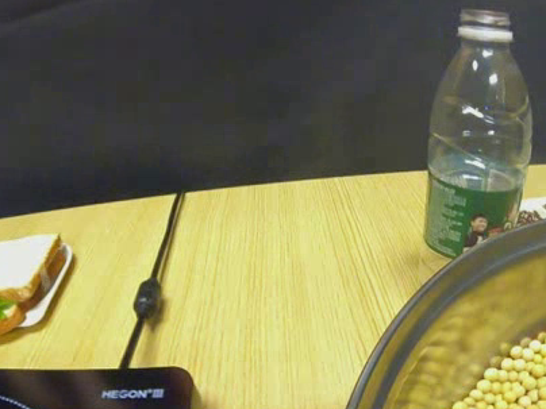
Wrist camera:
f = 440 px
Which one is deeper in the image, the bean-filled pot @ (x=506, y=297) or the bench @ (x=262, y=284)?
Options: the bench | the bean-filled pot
the bench
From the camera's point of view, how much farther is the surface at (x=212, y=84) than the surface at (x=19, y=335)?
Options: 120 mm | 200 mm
200 mm
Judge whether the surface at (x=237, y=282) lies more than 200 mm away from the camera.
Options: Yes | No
Yes
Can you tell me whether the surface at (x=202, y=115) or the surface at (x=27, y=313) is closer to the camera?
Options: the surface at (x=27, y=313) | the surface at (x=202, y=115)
the surface at (x=27, y=313)
